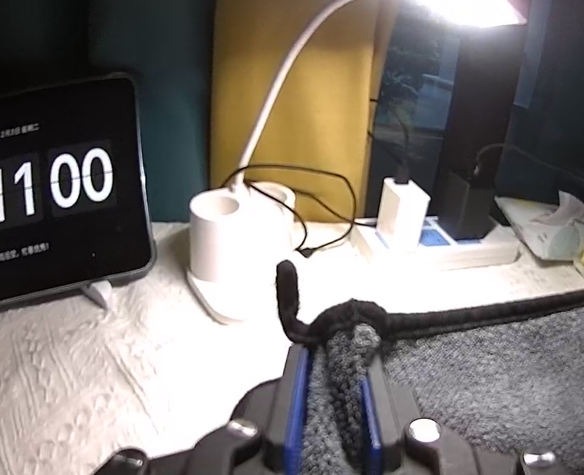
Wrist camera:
(1) What's the distance to the surface at <190, 79> from the camera position? Measure in millimetres.
Solution: 317 mm.
(2) What's the depth to the white desk lamp at <258, 122>? Measure in millimetres.
Solution: 285 mm.
(3) How far apart are the white desk lamp at <258, 122> and the surface at <575, 76> in real space, point to point? Measure in millimetres.
Solution: 2148 mm.
(4) Looking at this photo, would you say the surface at <268, 288> is nearer to the camera than the white textured tablecloth at <27, 403>?
Solution: No.
(5) Quick check: how far is the surface at <190, 79> from the white textured tablecloth at <27, 403>? Measure in millimetres.
Solution: 296 mm.
